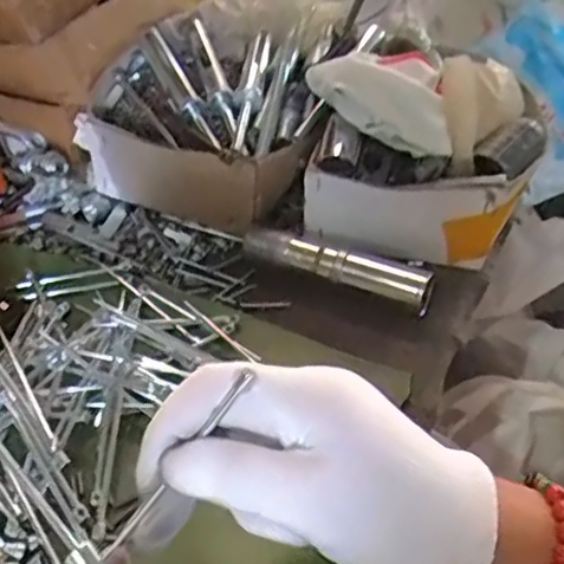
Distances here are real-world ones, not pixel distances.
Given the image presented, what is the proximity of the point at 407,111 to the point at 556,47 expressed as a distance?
1.247ft

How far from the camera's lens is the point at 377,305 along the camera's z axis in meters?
0.436

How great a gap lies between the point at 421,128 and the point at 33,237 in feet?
0.888

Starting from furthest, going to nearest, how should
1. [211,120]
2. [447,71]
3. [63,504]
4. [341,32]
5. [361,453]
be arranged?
1. [341,32]
2. [211,120]
3. [447,71]
4. [63,504]
5. [361,453]

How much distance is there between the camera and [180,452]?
25.2cm

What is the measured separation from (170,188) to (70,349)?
0.133m

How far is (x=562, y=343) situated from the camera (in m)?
0.803

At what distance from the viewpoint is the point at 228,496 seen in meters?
0.249

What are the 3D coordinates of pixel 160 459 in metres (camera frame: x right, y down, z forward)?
(-0.043, 0.063, 0.253)

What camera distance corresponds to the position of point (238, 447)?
25.2 cm

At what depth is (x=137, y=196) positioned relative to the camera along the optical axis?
0.488 m

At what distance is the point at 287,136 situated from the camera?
46.9cm

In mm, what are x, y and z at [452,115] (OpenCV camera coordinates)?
(105, -103, 439)

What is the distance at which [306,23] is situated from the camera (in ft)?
1.732

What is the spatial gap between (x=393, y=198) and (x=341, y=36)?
7.14 inches

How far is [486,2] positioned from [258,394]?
733 mm

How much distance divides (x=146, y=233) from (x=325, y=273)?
0.423 ft

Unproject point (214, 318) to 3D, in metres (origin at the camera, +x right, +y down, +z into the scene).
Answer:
(-0.040, 0.022, 0.427)

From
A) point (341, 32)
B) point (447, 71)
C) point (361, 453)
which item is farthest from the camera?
point (341, 32)

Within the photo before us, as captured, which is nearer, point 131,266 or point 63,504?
point 63,504

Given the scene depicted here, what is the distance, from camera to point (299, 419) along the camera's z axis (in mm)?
253

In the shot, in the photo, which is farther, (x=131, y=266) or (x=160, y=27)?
(x=160, y=27)

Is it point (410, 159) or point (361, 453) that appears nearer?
point (361, 453)
